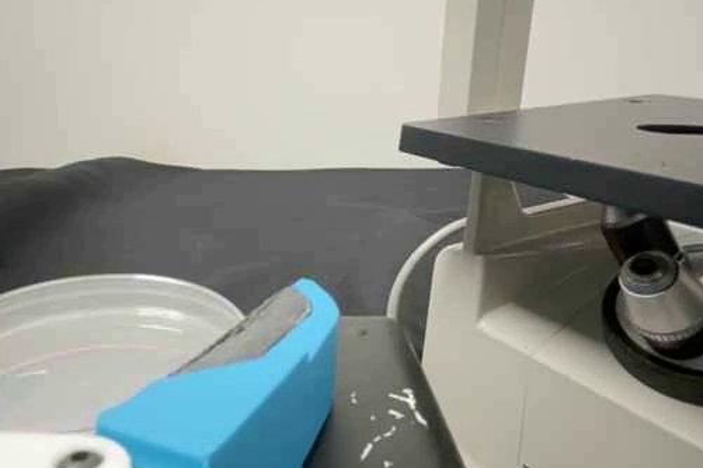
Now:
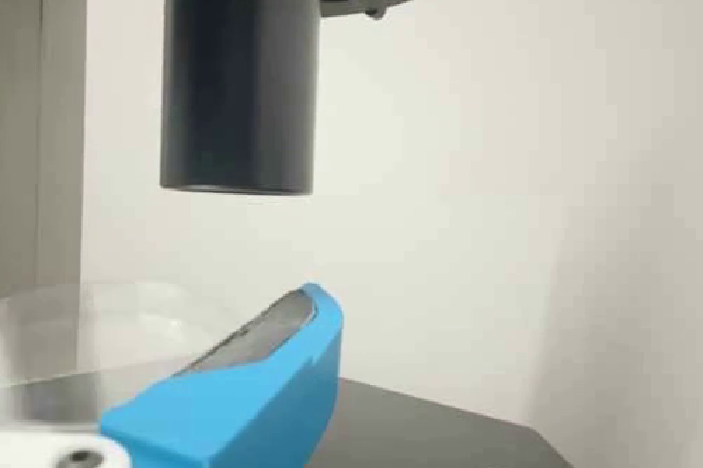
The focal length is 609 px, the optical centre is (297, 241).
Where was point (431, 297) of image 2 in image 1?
out of view
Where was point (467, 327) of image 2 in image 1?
out of view
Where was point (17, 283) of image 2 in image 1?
[487, 30]
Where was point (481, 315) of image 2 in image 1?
out of view
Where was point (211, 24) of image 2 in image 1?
out of view
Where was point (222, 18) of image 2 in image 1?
out of view
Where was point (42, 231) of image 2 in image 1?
out of view
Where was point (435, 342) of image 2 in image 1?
out of view
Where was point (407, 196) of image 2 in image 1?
out of view
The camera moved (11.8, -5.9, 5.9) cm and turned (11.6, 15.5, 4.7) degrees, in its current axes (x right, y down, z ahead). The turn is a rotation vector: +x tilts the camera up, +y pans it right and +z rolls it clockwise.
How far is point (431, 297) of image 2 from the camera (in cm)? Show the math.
Same point in image 1: out of view, so can't triangulate
Depth ≈ 36.7 cm
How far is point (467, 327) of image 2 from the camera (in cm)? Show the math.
Same point in image 1: out of view, so can't triangulate
Depth ≈ 35.3 cm
